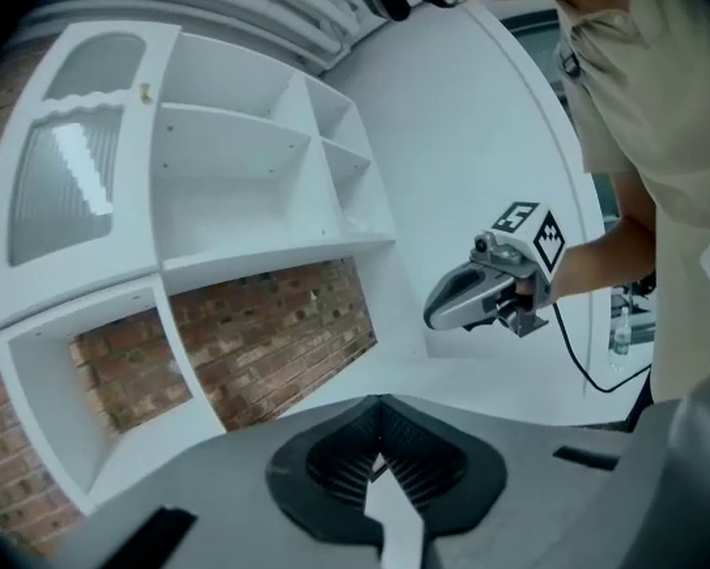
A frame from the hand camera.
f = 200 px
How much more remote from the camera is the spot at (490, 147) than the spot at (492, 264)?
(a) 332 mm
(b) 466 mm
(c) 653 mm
(b) 466 mm
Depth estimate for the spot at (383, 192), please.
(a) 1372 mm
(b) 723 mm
(b) 723 mm
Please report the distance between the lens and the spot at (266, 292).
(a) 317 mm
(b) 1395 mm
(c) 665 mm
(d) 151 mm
(c) 665 mm
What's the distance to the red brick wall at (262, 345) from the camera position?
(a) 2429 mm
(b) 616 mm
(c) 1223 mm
(b) 616 mm
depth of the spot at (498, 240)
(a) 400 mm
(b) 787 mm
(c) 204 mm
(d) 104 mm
(c) 204 mm
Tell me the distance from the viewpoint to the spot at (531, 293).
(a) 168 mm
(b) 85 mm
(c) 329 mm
(a) 168 mm
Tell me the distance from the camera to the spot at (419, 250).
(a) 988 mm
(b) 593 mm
(a) 988 mm
